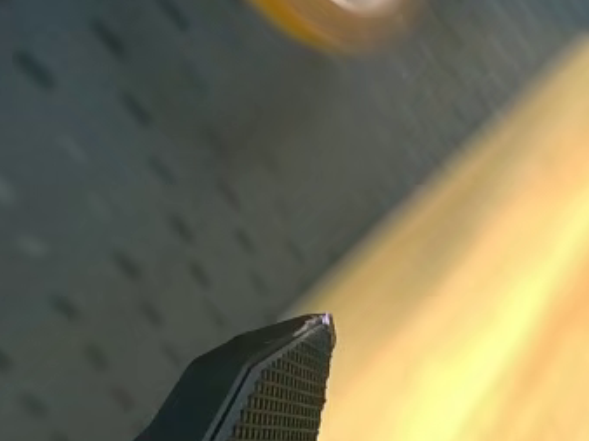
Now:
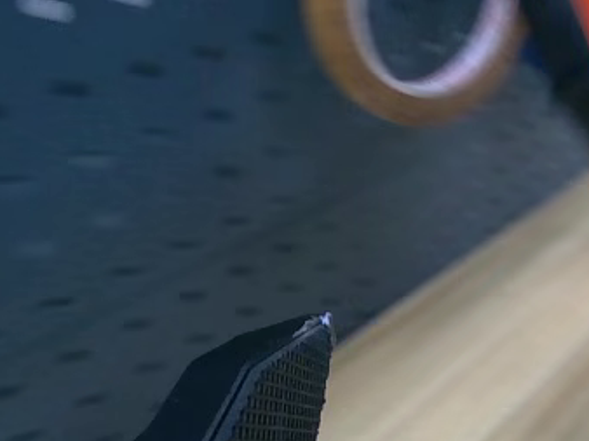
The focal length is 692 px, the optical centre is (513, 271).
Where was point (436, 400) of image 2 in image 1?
[408, 368]
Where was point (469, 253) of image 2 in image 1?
[420, 194]
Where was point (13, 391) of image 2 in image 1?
out of view
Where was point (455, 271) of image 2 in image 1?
[407, 216]
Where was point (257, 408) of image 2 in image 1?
on the gripper
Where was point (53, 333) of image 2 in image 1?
out of view
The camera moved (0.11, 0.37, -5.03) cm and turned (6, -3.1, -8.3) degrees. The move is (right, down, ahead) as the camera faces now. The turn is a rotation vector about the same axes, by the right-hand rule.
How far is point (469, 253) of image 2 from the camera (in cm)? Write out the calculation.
Same point in image 1: (420, 194)
Lens distortion: small
Corrected for the turn = (420, 194) rotated by (-6, 3.1, 8.3) degrees = (465, 257)
Shift in x = 465 - 469 = -4 px, too small to triangulate
Depth by eye ≈ 45.9 cm
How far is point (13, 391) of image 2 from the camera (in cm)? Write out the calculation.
Same point in image 1: out of view, so can't triangulate
Depth by eye ≈ 23.6 cm
